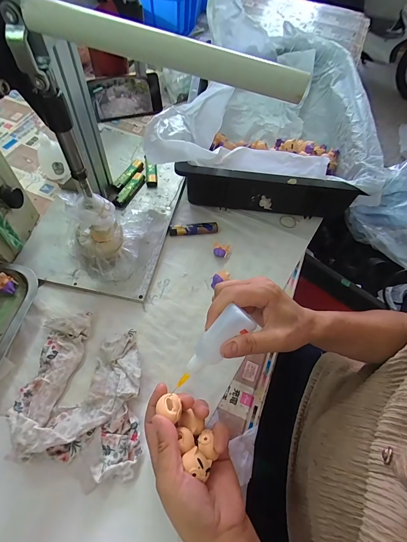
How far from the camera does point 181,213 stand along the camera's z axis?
0.51 metres

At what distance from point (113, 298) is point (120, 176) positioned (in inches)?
9.18

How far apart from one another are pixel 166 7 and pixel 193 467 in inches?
38.45

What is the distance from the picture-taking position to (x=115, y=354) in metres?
0.37

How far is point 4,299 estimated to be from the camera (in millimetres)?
391

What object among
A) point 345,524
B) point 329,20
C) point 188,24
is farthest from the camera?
point 329,20

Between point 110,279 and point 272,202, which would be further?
point 272,202

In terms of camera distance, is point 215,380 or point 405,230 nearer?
point 215,380

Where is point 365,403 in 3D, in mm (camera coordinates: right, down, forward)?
(203, 166, 362)

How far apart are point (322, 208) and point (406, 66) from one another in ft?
6.87

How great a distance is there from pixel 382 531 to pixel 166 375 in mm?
246

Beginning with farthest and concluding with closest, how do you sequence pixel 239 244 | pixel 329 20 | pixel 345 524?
pixel 329 20, pixel 239 244, pixel 345 524

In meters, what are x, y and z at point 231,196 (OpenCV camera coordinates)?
(0.046, -0.124, 0.483)

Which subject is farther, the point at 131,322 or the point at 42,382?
the point at 131,322

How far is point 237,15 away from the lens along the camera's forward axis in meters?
0.60

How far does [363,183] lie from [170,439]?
0.43m

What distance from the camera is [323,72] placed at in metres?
0.62

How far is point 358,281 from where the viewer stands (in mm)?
680

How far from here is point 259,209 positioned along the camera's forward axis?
513mm

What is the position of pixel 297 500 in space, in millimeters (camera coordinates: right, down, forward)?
(123, 300, 378)

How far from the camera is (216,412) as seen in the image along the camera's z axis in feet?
1.15

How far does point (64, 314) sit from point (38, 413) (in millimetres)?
125

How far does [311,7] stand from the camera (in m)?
0.96
